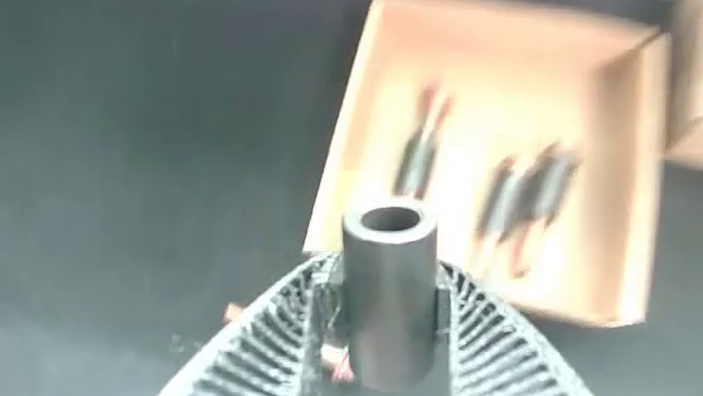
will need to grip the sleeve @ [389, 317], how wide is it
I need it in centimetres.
roughly 2.0 cm

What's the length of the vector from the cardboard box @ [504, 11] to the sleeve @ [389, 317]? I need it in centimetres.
roughly 23.3 cm

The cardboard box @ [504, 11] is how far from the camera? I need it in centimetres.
roughly 30.9 cm

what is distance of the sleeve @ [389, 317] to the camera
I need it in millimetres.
roughly 117 mm

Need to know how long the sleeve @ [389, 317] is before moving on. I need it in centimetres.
roughly 4.2 cm

